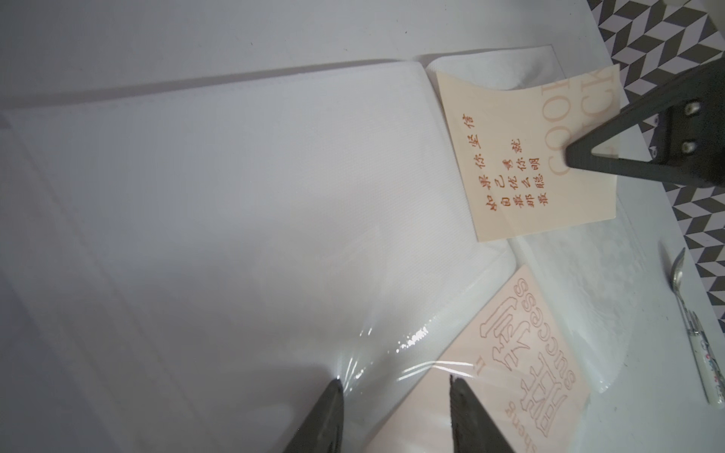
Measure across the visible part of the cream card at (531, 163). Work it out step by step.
Actual size ≈ 10.4 cm
Edges: (529, 88), (534, 232)
Apparent size = √((534 - 529)² + (232 - 88)²) = 144 px
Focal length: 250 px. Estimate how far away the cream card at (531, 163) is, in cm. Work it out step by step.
Depth = focal length · actual size / apparent size = 250 · 10.4 / 144 = 18.1 cm
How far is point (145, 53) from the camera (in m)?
0.101
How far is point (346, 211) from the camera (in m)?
0.124
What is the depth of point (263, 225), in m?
0.106
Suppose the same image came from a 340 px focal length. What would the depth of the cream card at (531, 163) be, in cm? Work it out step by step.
Depth = focal length · actual size / apparent size = 340 · 10.4 / 144 = 24.6 cm
